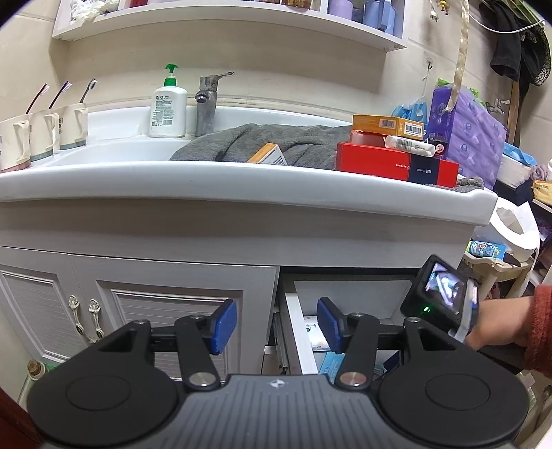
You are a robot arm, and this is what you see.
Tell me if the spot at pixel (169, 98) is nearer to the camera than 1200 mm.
yes

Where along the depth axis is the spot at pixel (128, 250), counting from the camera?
approximately 27.6 cm

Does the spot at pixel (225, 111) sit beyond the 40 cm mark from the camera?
yes

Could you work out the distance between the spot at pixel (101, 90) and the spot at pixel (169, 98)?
approximately 27.2 cm

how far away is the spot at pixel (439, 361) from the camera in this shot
approximately 6.0 cm

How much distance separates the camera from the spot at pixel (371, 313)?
approximately 46.1 cm

